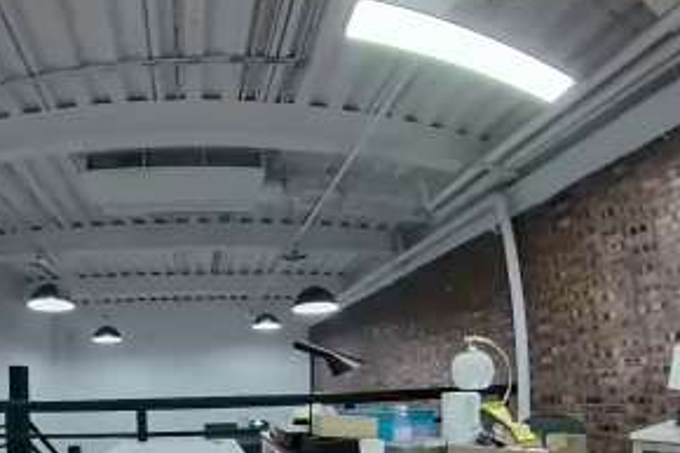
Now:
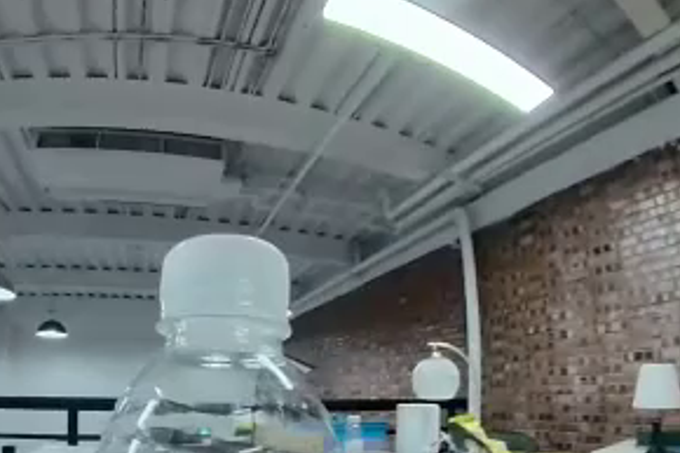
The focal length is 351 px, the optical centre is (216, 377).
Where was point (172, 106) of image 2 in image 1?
[210, 121]
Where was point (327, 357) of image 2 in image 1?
[377, 348]
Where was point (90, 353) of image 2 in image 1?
[145, 355]
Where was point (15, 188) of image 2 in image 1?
[66, 207]
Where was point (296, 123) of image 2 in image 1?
[330, 126]
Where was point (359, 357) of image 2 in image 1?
[410, 347]
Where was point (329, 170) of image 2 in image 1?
[366, 166]
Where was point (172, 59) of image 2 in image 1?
[206, 78]
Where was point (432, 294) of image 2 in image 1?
[478, 281]
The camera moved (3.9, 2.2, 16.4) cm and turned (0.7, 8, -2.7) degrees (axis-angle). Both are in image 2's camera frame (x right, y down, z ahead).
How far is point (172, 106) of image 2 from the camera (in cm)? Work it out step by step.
Same point in image 1: (210, 121)
Lens distortion: too large to triangulate
Depth by eye ≈ 189.4 cm
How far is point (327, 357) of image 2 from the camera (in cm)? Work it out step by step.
Same point in image 1: (377, 348)
Lens distortion: too large to triangulate
Depth by eye ≈ 493.2 cm
